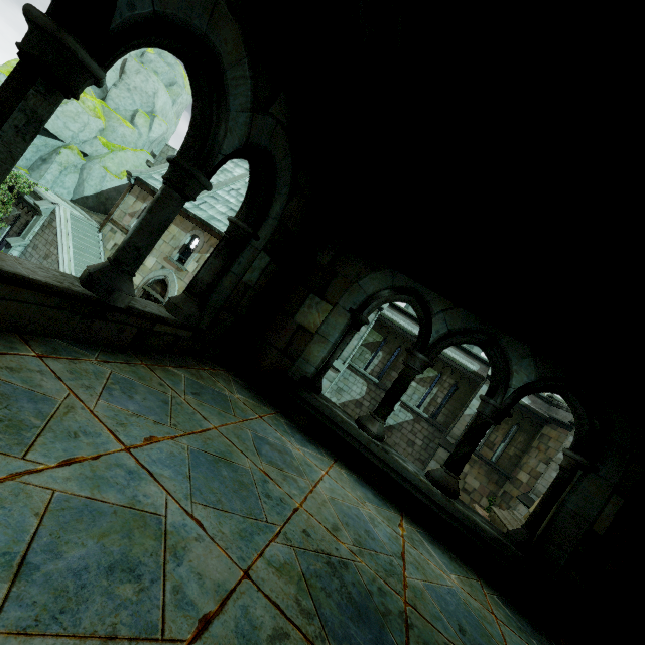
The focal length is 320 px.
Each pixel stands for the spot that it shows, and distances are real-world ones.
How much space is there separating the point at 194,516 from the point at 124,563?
43cm

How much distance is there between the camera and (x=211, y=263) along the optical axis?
3342 mm

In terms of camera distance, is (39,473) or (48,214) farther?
(48,214)

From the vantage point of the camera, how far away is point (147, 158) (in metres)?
25.8

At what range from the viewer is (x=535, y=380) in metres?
3.48

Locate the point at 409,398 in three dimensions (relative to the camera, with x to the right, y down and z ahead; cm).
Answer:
(503, 439, 1859)

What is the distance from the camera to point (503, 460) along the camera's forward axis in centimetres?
1705

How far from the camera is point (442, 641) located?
192 cm

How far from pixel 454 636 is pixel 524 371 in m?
2.49

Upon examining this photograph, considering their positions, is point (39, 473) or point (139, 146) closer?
point (39, 473)

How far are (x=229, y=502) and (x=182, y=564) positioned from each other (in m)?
0.53

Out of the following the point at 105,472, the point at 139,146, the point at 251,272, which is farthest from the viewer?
the point at 139,146

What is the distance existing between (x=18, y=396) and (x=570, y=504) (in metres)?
4.53

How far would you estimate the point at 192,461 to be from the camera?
1.98 meters

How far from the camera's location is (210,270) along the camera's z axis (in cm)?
335

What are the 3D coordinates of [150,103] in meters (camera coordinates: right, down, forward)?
(-13.55, -17.29, 25.44)

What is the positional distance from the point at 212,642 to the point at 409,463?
3.11 metres

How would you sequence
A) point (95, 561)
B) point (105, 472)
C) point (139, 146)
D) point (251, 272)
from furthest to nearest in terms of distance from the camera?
1. point (139, 146)
2. point (251, 272)
3. point (105, 472)
4. point (95, 561)

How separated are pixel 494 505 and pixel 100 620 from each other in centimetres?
2001

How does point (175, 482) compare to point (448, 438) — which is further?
point (448, 438)

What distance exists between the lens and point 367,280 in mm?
4109

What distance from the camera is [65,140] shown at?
2180cm

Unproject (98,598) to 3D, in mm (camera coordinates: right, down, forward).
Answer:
(-712, 876, 1024)
